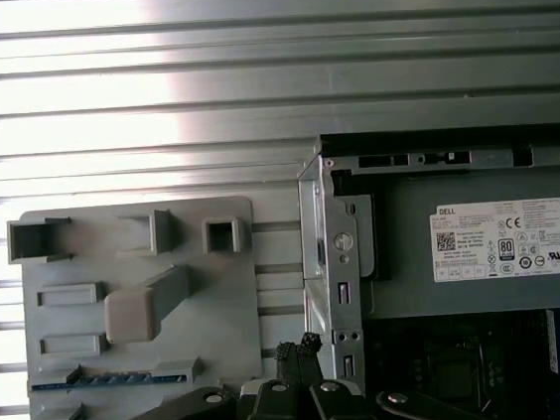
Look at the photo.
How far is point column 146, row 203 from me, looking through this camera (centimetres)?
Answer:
Around 36.9 centimetres.
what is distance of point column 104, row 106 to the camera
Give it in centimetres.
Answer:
Looks like 37.4 centimetres.
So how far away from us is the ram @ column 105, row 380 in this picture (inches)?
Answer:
That's 13.8 inches.
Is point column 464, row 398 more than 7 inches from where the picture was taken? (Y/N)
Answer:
Y
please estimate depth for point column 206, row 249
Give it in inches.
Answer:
Point column 206, row 249 sits about 12.9 inches away.
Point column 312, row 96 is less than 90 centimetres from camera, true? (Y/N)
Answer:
Y
